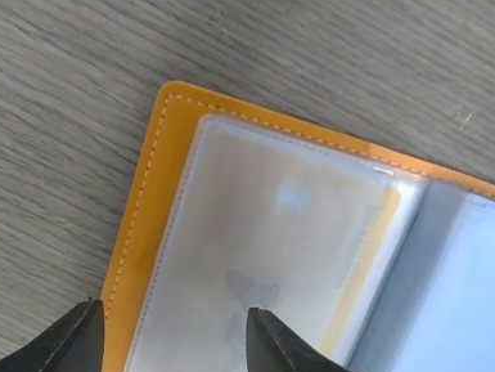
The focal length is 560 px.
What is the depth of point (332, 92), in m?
0.148
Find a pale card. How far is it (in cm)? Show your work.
Pixel: (250, 269)
Edges: (157, 257), (363, 322)
Size in pixels = sqrt((363 - 157)^2 + (322 - 257)^2) = 216 px
Physical size ≈ 6.1 cm
Depth = focal length * physical size / size in pixels = 560 * 6.1 / 216 = 15.8 cm
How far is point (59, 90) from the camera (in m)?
0.154
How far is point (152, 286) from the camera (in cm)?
16.5
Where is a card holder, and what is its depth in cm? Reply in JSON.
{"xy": [403, 269], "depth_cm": 15.0}
